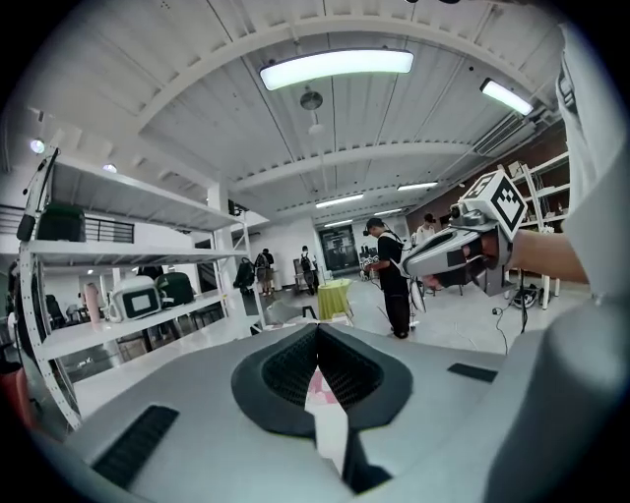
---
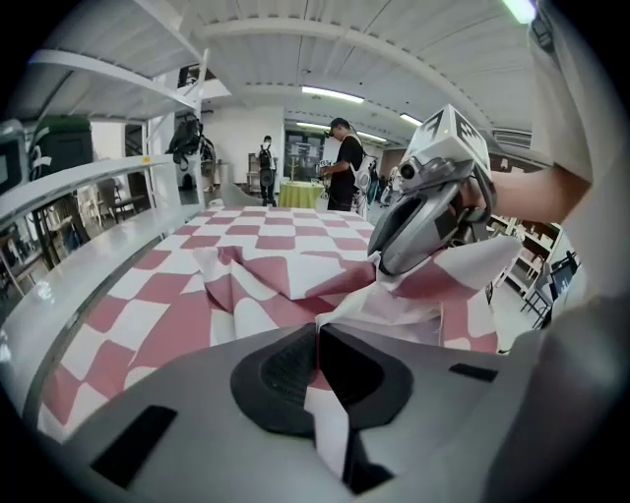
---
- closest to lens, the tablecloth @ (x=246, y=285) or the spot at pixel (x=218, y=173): tablecloth @ (x=246, y=285)
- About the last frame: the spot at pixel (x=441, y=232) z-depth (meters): 0.10
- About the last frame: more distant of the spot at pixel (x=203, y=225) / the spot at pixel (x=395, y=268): spot at pixel (x=203, y=225)
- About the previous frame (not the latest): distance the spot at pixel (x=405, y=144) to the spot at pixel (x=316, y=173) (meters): 1.82
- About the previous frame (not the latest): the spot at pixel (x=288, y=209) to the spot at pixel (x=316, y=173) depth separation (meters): 1.57
